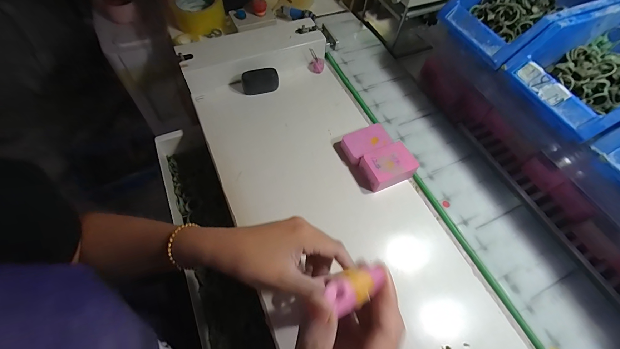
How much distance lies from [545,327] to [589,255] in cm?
13.3

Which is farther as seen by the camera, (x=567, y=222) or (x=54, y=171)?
(x=54, y=171)

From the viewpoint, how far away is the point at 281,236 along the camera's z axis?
26.1 centimetres

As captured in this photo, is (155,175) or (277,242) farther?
(155,175)

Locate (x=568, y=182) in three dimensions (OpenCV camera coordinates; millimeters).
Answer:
(353, 11, 380)

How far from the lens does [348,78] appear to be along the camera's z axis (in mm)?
505

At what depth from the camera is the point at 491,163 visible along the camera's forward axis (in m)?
0.441

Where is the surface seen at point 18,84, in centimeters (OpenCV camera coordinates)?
(-111.0, -34.4, 105.6)

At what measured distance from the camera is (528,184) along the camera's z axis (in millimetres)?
419

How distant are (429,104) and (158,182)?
1.027 m

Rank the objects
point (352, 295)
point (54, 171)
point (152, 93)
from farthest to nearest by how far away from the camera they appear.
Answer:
point (54, 171), point (152, 93), point (352, 295)

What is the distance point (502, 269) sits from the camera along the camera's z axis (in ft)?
1.135

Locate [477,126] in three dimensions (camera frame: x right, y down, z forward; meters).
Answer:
(0.285, -0.082, 0.471)

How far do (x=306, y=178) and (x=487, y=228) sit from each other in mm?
394

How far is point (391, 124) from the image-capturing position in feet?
1.493

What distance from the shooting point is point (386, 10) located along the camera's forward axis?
0.541 meters

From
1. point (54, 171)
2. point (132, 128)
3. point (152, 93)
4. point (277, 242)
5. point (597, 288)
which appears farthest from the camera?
point (132, 128)

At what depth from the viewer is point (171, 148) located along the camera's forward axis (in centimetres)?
50.9

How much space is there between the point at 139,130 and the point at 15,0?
1.848 ft

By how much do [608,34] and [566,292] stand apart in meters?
0.328

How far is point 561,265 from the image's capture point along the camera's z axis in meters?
0.354

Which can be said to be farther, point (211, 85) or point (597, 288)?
point (211, 85)

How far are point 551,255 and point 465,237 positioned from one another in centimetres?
11.1
